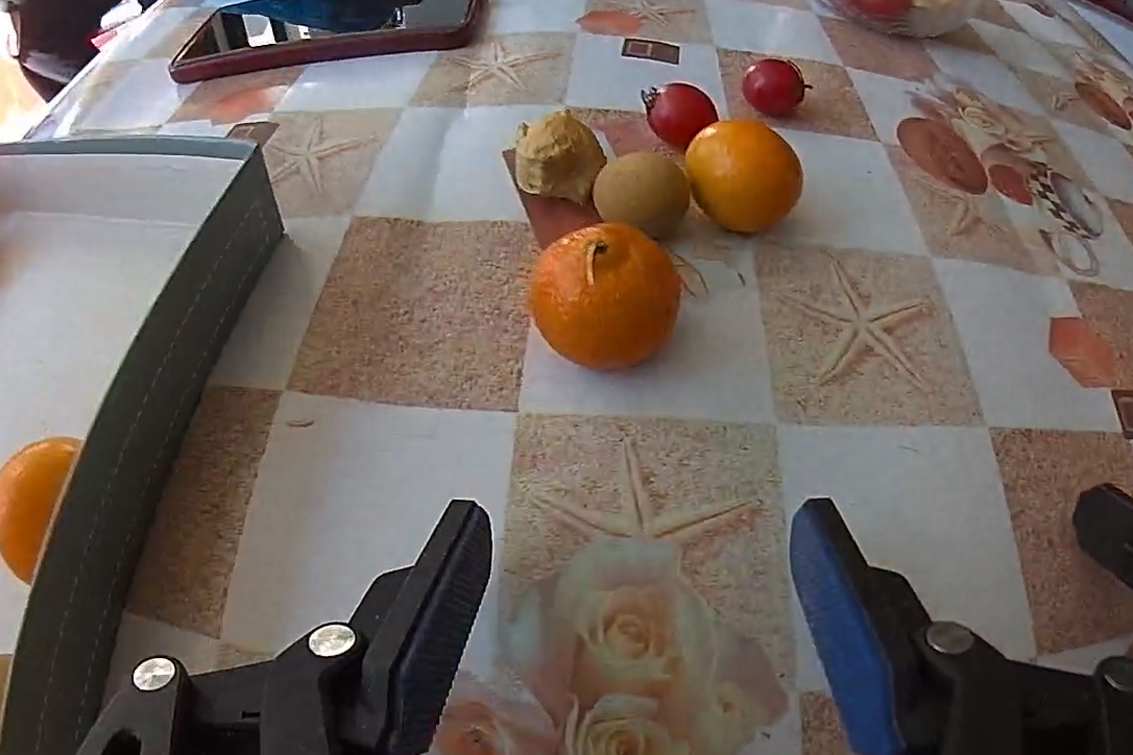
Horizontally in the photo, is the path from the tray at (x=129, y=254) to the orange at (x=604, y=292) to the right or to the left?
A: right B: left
A
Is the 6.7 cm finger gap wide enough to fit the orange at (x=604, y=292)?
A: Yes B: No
A
